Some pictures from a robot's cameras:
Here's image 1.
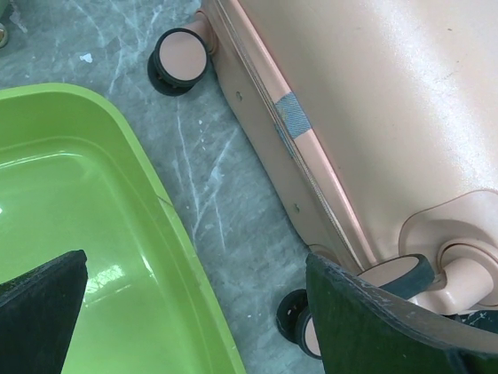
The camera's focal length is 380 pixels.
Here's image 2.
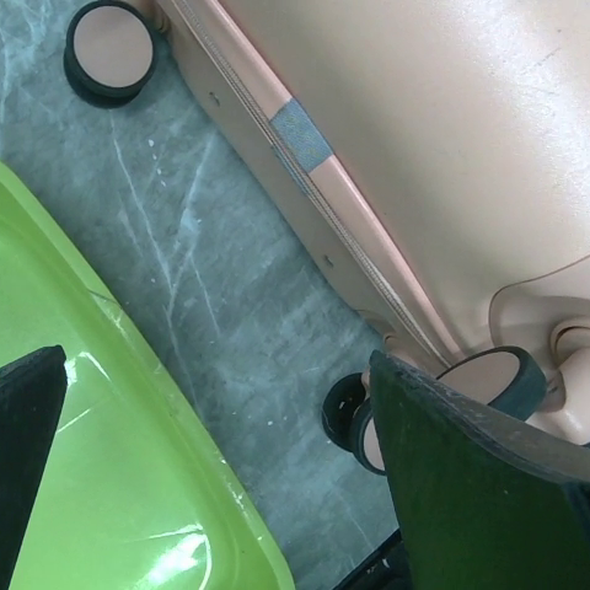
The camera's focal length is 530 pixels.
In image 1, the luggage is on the right.
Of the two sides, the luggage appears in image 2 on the right.
